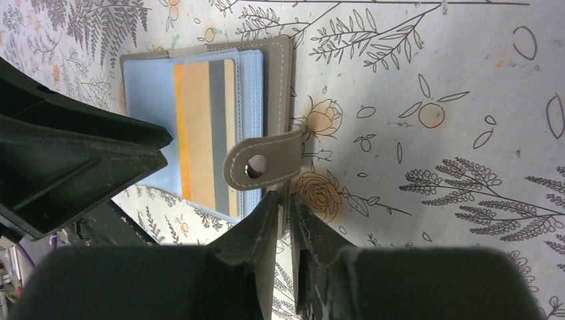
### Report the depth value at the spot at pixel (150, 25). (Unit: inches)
It's about 8.1 inches away.

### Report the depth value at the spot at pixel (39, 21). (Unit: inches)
It's about 13.3 inches away.

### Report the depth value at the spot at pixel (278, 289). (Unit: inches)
It's about 6.8 inches away.

